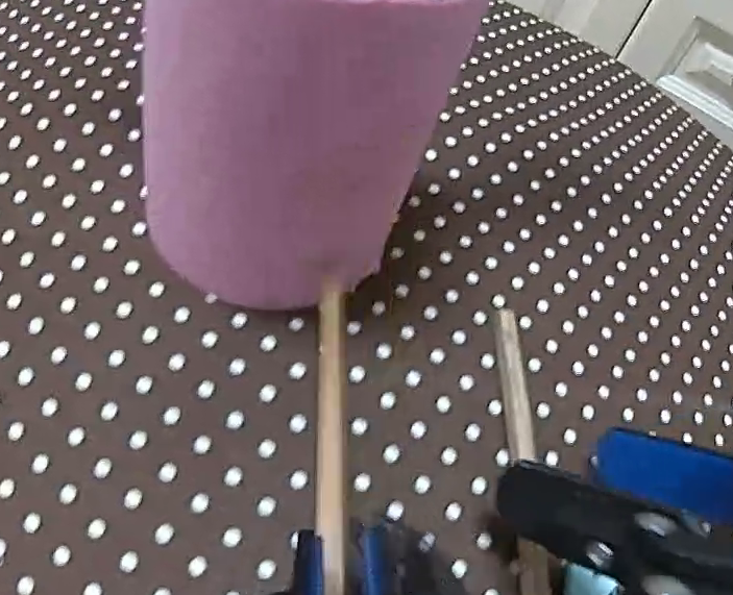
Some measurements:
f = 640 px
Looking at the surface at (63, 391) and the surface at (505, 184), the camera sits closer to the surface at (63, 391).
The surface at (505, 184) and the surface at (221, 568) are 19 cm apart.
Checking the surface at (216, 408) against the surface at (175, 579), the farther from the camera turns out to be the surface at (216, 408).
